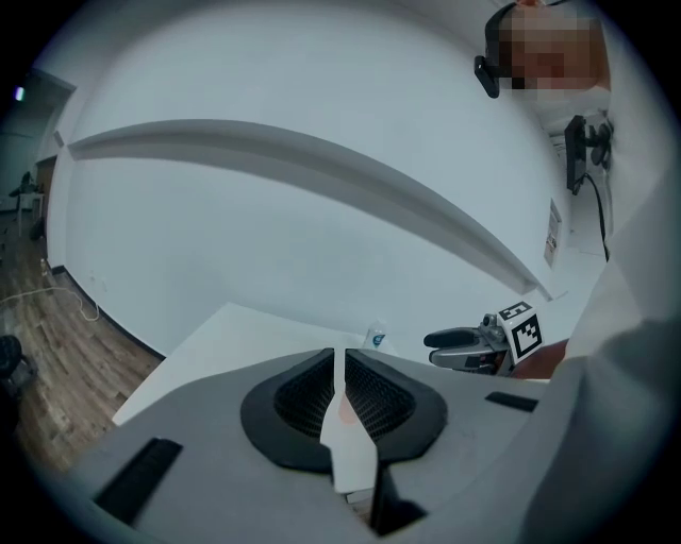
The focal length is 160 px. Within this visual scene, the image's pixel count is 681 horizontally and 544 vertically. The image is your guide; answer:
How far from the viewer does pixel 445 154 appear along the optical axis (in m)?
0.505

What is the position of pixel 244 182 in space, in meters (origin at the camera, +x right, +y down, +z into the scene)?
(-0.412, -0.388, 0.571)

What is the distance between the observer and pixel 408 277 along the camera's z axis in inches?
29.64

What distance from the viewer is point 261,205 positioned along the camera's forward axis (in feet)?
1.978

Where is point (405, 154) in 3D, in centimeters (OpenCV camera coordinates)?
(23.9, -43.8, 48.9)

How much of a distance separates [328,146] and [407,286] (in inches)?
27.69

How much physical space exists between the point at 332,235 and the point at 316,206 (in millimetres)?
138

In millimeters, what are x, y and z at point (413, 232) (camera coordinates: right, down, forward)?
(343, -194, 710)

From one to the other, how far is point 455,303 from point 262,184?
3.895 feet

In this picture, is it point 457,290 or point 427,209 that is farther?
point 457,290

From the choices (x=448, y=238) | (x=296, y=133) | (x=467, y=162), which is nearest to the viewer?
(x=296, y=133)

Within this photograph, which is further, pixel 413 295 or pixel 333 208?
pixel 413 295

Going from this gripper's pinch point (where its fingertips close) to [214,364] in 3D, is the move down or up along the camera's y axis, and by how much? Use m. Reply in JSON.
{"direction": "down", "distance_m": 0.192}

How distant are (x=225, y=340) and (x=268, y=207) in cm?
52.7

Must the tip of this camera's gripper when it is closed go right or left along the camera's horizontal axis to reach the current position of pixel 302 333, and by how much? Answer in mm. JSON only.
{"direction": "left", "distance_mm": 163}

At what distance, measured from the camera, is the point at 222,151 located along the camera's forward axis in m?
0.520

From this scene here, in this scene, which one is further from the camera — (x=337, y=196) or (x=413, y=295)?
(x=413, y=295)

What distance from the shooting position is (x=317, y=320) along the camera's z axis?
735 mm

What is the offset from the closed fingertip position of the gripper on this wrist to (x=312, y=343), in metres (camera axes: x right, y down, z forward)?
(-0.116, 0.216, 0.464)

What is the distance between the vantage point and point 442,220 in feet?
2.354

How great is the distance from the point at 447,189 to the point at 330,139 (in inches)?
19.21

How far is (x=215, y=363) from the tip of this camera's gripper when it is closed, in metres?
0.452

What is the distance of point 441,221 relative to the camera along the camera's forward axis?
71.8 centimetres

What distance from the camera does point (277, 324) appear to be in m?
0.612

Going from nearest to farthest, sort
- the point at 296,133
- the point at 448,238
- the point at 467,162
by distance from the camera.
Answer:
the point at 296,133 < the point at 467,162 < the point at 448,238

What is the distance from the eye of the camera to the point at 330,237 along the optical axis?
2.192 feet

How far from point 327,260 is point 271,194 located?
1.203 ft
